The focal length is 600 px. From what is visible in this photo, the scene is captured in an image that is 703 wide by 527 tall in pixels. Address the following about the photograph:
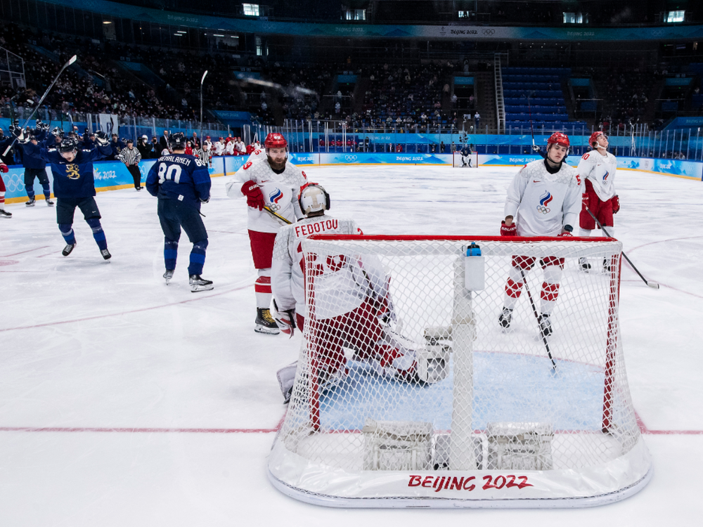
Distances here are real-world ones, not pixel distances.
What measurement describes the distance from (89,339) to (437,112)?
30069 millimetres

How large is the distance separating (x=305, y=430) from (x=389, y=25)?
1462 inches

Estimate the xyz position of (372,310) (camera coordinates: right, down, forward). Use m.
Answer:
(0.10, 0.23, 2.90)

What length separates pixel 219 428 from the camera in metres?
2.82

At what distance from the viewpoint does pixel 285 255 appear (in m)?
3.01

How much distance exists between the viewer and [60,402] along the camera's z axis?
3128 mm

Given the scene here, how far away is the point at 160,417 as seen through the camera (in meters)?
2.93

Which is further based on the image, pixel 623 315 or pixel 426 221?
pixel 426 221

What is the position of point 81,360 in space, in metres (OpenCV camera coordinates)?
(-1.68, 0.60, 3.76)

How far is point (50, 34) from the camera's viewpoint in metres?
28.1

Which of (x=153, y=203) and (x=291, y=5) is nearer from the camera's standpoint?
(x=153, y=203)

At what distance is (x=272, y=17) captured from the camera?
35.5 meters

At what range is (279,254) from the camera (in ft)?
9.91

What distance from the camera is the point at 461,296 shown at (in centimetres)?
213

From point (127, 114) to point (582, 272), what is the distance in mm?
22430

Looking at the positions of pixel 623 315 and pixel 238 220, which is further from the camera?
pixel 238 220

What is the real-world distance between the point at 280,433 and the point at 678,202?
12.4 m

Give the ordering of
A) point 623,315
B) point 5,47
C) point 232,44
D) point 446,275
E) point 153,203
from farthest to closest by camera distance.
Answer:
point 232,44 > point 5,47 > point 153,203 > point 623,315 > point 446,275

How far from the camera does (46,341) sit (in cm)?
412

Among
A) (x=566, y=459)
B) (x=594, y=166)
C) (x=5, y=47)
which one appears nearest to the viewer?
(x=566, y=459)

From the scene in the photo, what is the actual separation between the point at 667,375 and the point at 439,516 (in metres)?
1.96

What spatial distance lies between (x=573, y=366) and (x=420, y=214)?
7.04 metres

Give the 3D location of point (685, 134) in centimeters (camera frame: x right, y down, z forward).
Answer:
(1112, -430, 1985)
